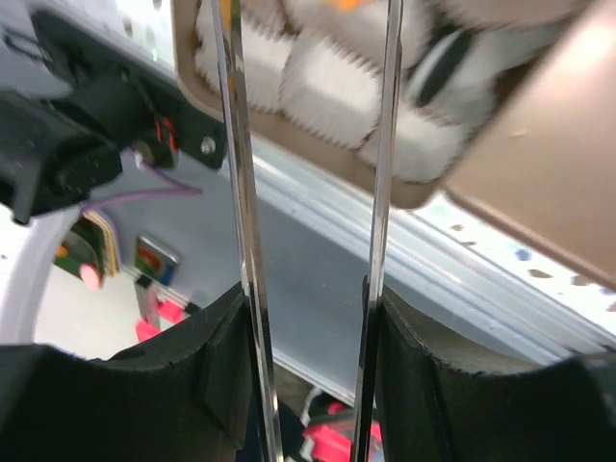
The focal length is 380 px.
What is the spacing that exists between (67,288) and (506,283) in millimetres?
1931

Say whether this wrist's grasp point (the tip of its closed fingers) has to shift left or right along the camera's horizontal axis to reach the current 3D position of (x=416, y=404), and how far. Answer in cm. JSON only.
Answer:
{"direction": "right", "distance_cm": 2.1}

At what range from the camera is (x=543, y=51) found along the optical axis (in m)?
0.17

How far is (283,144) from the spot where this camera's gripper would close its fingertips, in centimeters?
13.8

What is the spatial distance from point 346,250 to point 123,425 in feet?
1.18

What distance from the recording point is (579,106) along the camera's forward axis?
0.695ft

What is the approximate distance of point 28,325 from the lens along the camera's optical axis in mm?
345

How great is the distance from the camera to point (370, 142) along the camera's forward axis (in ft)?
0.85

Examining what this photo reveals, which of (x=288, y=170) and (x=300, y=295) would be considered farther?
(x=300, y=295)

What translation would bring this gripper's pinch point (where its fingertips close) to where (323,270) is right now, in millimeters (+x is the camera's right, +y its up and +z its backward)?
(11, -22, -300)

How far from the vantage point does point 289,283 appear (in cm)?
50.9

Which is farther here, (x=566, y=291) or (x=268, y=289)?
(x=268, y=289)

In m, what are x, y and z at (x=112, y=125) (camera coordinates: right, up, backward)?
(-0.167, 0.091, -0.307)

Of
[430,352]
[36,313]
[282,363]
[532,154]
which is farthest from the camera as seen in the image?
[282,363]

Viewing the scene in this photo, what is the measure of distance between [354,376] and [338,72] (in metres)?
0.55

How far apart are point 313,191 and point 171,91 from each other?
151 mm

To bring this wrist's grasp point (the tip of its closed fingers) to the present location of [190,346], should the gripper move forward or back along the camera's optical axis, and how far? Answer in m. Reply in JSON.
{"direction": "back", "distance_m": 0.072}

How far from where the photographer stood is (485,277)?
0.35 m

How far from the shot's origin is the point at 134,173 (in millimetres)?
467

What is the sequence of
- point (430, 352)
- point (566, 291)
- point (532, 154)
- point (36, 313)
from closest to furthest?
point (430, 352) → point (532, 154) → point (566, 291) → point (36, 313)

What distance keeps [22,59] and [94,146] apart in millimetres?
211

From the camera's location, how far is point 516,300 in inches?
14.01

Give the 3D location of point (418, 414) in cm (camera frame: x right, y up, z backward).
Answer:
(1.9, -3.4, -7.1)

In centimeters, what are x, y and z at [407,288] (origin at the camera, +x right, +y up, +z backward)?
(9.9, -5.5, -40.7)

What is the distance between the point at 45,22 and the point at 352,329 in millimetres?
477

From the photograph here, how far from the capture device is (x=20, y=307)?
32.1 cm

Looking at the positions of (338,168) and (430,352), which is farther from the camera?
(338,168)
